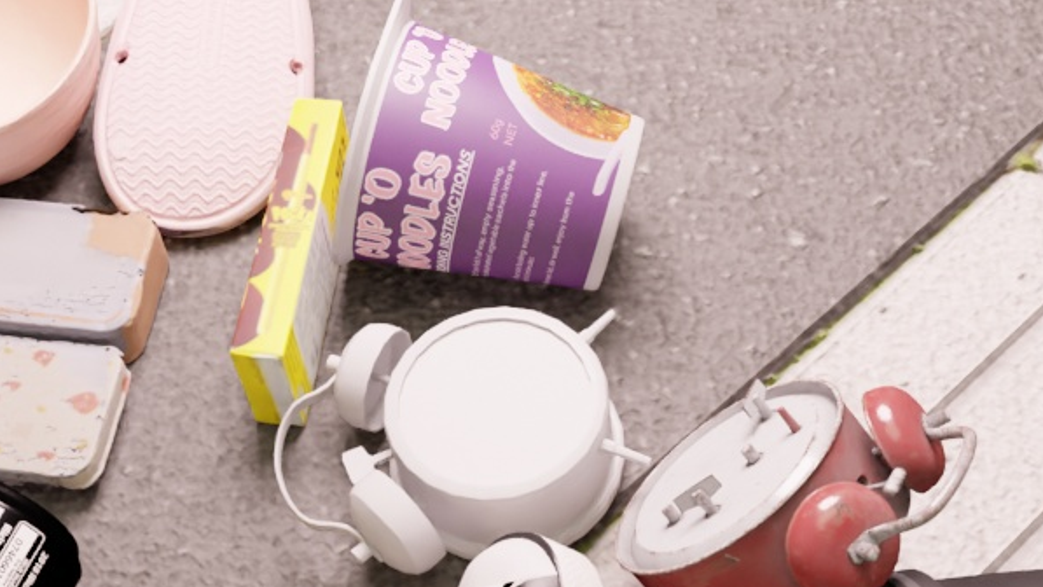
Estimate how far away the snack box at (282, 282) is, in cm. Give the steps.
Opposite edges: (342, 103), (257, 422)
Physical size ≈ 15.5 cm
Size in pixels = sqrt((342 - 257)^2 + (422 - 103)^2) = 330 px
Focal length ≈ 1600 px
Depth = focal length * physical size / size in pixels = 1600 * 15.5 / 330 = 75.2 cm
